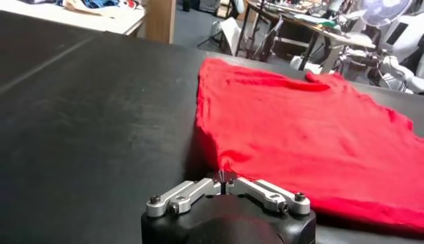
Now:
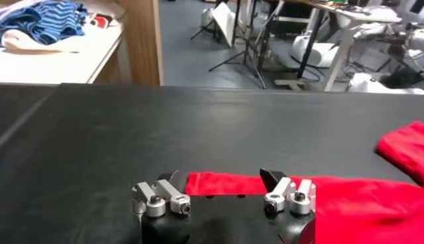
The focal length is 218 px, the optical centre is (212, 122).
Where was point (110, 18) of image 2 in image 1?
[137, 3]
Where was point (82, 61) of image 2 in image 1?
[116, 24]
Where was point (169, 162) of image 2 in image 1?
[172, 73]
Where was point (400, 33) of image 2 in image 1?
[373, 57]
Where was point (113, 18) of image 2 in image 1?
[139, 4]
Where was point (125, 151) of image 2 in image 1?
[146, 65]
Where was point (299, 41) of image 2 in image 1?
[296, 60]
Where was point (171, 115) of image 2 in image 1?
[176, 57]
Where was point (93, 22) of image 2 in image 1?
[125, 3]
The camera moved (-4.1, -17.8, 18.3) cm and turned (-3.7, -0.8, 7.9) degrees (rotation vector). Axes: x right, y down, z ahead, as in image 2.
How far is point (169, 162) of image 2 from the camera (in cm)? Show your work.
Same point in image 1: (172, 73)
Lens distortion: small
With the camera's turn undone = (172, 73) rotated by (3.7, 0.8, -7.9) degrees = (167, 64)
Parallax in y = 64 − 162 = -98 px
Pixels from centre = 64 − 122 = -58 px
Depth = (focal length × move down − pixels from centre × move ahead) / parallax = (218 × (-17.8) − (-58) × 18.3) / (-98) = (-3880.4 − (-1061.4)) / (-98) = -2819 / (-98) = 28.8 cm
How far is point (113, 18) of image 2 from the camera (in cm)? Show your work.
Same point in image 1: (139, 4)
Lens distortion: small
With the camera's turn undone = (139, 4) rotated by (3.7, 0.8, -7.9) degrees = (123, -3)
Parallax in y = -3 − 18 = -21 px
Pixels from centre = -3 − 122 = -125 px
Depth = (focal length × move down − pixels from centre × move ahead) / parallax = (218 × (-17.8) − (-125) × 18.3) / (-21) = (-3880.4 − (-2287.5)) / (-21) = -1592.9 / (-21) = 75.9 cm
